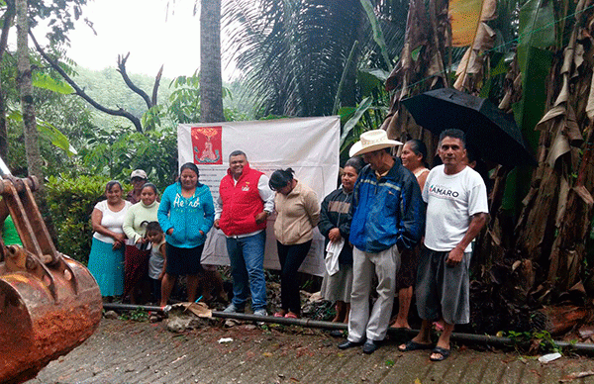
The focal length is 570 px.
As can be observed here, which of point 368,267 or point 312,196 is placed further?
point 312,196

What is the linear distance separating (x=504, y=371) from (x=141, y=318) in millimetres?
4099

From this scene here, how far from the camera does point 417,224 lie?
4.61 meters

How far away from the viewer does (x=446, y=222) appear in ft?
14.5

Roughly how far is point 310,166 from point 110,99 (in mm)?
39728

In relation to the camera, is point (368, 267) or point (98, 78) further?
point (98, 78)

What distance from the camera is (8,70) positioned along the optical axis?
40.2 feet

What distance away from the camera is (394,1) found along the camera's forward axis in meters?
8.73

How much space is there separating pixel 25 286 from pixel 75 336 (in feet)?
1.26

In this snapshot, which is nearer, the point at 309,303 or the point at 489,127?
the point at 489,127

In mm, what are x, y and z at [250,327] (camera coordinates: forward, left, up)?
(5887, 473, -1388)

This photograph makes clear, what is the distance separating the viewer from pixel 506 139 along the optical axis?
4691 millimetres

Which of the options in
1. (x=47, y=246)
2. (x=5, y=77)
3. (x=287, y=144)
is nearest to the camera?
(x=47, y=246)

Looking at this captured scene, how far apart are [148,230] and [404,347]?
11.6ft

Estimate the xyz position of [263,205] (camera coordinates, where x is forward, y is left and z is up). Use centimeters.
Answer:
(631, 37, -15)

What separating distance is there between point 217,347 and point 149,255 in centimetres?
215

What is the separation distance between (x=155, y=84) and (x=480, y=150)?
37.0 ft

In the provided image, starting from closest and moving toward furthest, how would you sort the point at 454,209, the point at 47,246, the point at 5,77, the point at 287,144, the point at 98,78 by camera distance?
the point at 47,246, the point at 454,209, the point at 287,144, the point at 5,77, the point at 98,78

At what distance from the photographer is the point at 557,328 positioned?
4641 millimetres

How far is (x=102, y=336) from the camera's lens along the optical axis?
6.02 metres

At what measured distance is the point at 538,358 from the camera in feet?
14.1

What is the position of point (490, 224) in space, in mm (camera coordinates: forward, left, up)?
(5352, -1807, -300)

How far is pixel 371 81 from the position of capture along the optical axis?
7.46 meters
